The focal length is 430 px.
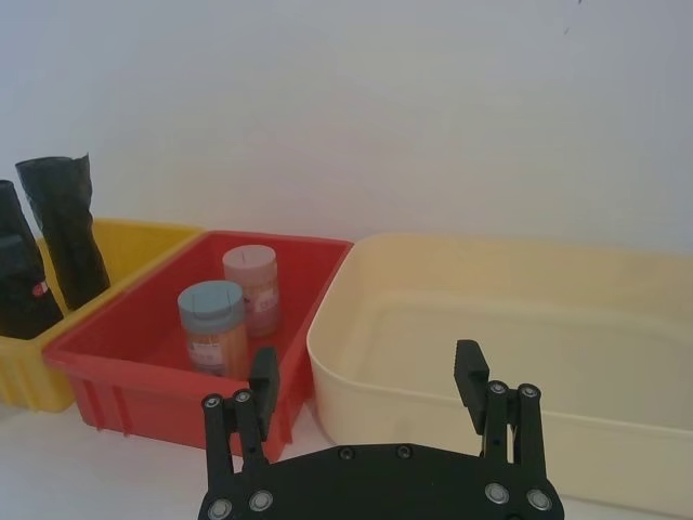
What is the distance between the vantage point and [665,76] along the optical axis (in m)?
0.398

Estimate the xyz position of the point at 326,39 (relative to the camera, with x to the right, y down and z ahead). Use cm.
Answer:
(-2.3, -23.3, 44.6)

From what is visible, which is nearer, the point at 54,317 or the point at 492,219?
the point at 54,317

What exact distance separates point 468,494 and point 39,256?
38.8cm

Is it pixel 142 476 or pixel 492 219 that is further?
pixel 492 219

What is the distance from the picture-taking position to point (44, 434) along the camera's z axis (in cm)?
32.2

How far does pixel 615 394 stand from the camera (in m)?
0.358

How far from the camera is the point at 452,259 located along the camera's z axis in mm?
461

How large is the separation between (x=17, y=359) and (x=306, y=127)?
350mm

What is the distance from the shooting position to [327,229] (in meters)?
0.539

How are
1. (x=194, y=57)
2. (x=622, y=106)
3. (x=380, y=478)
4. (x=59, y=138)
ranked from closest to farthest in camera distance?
(x=380, y=478), (x=622, y=106), (x=194, y=57), (x=59, y=138)

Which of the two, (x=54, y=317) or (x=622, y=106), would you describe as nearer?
(x=54, y=317)

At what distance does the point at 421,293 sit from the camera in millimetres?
476

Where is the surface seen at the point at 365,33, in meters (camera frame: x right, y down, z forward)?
(0.017, -0.233, 0.435)

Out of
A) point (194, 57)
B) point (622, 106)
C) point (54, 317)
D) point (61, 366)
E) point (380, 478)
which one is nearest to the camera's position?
point (380, 478)

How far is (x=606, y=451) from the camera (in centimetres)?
24.0

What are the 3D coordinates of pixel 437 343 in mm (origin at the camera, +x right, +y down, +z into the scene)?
(87, 82, 415)

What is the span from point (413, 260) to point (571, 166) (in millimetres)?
196

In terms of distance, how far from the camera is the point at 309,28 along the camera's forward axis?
1.459 ft

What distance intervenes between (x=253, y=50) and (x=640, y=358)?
1.650ft

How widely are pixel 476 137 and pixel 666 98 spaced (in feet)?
0.580

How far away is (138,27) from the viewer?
48.1 centimetres

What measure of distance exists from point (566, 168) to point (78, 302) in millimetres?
544
